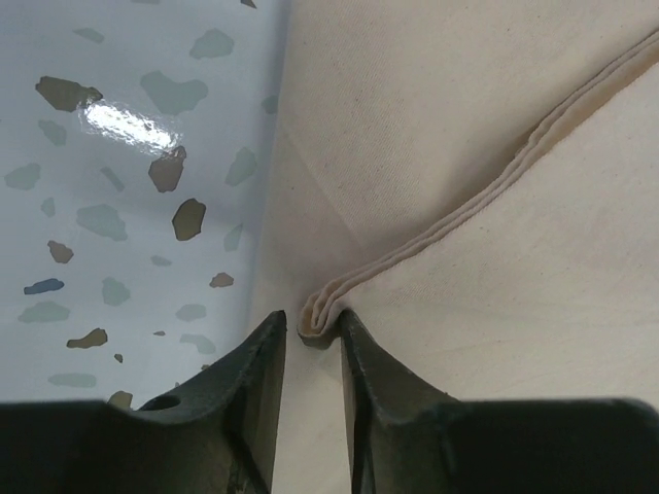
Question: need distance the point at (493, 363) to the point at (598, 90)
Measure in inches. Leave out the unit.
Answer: 5.8

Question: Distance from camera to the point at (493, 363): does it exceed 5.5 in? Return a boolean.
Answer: True

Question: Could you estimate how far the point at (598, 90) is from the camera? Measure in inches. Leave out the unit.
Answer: 6.3

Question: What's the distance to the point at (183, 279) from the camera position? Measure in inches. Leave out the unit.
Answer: 7.2

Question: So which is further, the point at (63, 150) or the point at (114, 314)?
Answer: point at (114, 314)

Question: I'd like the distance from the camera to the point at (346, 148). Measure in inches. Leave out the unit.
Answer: 6.4

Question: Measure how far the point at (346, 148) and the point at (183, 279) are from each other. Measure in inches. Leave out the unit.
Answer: 3.7

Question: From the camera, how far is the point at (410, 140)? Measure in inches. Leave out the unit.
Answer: 6.5

